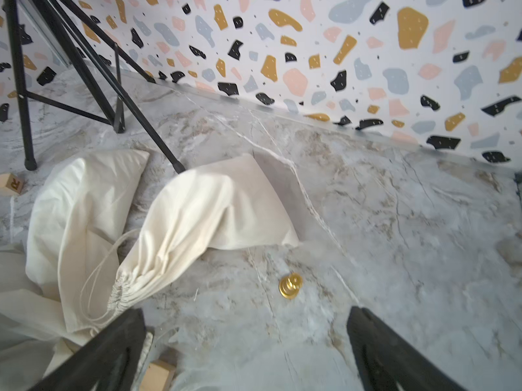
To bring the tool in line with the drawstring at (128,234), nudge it left.
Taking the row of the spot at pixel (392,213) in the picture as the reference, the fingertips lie below it.
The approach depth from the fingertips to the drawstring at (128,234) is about 25.4cm.
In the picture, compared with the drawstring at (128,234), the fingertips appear lower.
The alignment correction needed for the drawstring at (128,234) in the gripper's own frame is 21.6cm left and 14.4cm down.
